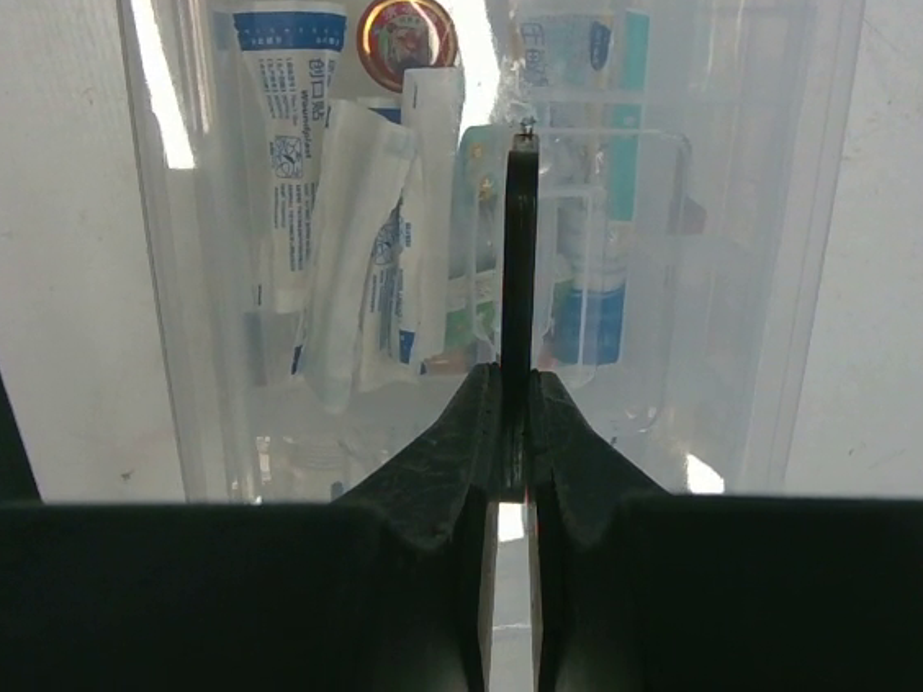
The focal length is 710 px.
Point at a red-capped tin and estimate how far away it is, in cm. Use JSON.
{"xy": [403, 41], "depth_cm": 18.2}
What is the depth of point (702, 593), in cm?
3.2
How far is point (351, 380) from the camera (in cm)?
19.6
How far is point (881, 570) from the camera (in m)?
0.032
